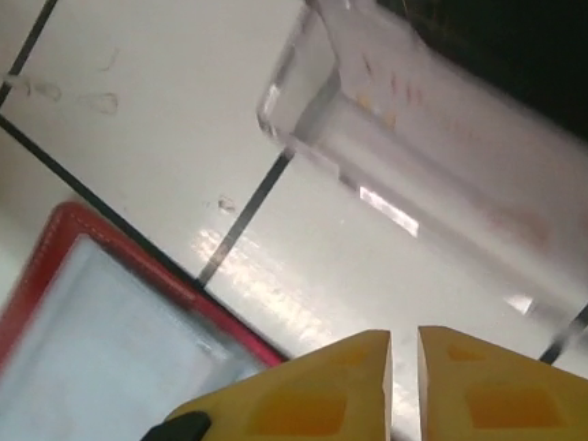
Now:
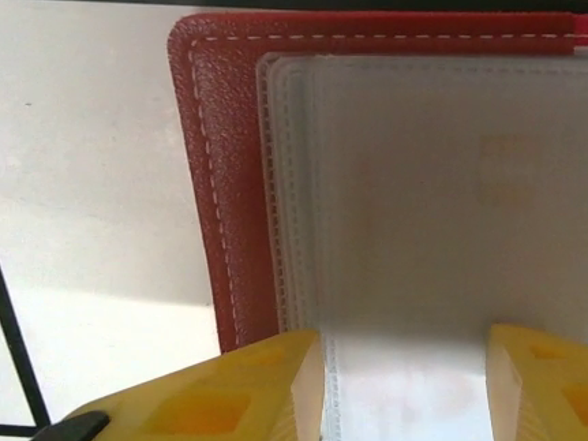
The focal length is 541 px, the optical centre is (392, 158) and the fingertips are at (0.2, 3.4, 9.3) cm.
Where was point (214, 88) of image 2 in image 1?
[49, 242]
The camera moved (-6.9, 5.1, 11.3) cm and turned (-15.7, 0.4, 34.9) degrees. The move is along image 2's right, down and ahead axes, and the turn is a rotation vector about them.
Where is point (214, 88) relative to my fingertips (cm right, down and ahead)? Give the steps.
In image 1: (49, 242)
Lens distortion: small
Corrected for the turn = (49, 242) rotated by (15.7, -0.4, -34.9) degrees = (124, 276)
Shift in y = 276 - 88 = 188 px
Pixels from centre = 276 - 158 = 118 px
Depth = (focal length * move down - pixels from centre * move ahead) / shift = (541 * 5.1 - 118 * 11.3) / 188 = (2759.1 - 1333.4) / 188 = 1425.7 / 188 = 7.6 cm
Right of the camera = (x - centre x) * depth / focal length = (214 - 392) * 7.6 / 541 = -2.5 cm
Down from the camera = (y - centre y) * depth / focal length = (88 - 158) * 7.6 / 541 = -1.0 cm
Offset = (right, down, depth) - fingertips = (-2.5, -1.0, 7.6) - (0.2, 3.4, 9.3) = (-2.7, -4.4, -1.7) cm
Between the fingers? no
